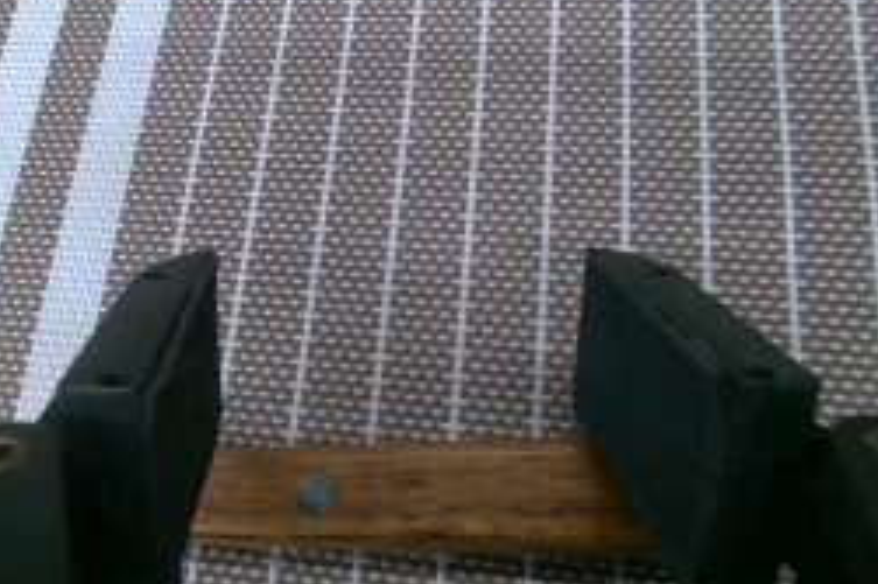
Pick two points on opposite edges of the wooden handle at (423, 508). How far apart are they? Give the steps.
Physical size ≈ 1.5 cm
Endpoints: (423, 442), (423, 550)
Size in the image = 550 − 442 = 108 px
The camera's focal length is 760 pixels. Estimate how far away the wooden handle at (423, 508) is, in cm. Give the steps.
Distance = focal length × physical size / size in the image = 760 × 1.5 / 108 = 10.6 cm
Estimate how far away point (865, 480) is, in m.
0.061
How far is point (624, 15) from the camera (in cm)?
14.0
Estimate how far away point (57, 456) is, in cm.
6.4
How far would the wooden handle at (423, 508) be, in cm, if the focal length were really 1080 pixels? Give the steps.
Distance = focal length × physical size / size in the image = 1080 × 1.5 / 108 = 15.0 cm
